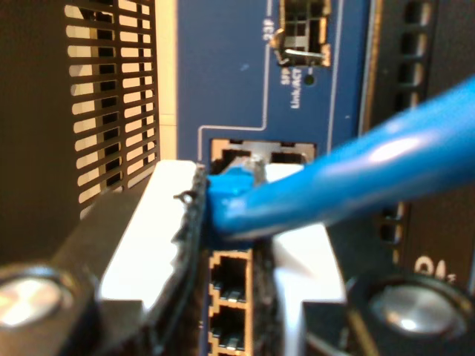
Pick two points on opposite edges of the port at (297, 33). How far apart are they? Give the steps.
Physical span ≈ 1.1 cm
Edge pixels: (275, 33), (326, 33)
Span in the image = 326 − 275 = 51 px
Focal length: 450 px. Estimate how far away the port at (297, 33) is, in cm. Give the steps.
Distance from the camera = focal length × physical span / span in the image = 450 × 1.1 / 51 = 9.7 cm
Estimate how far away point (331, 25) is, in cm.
9.8
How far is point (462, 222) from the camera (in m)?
0.094
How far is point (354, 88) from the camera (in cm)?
10.1
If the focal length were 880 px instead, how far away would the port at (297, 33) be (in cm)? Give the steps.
Distance from the camera = focal length × physical span / span in the image = 880 × 1.1 / 51 = 19.0 cm
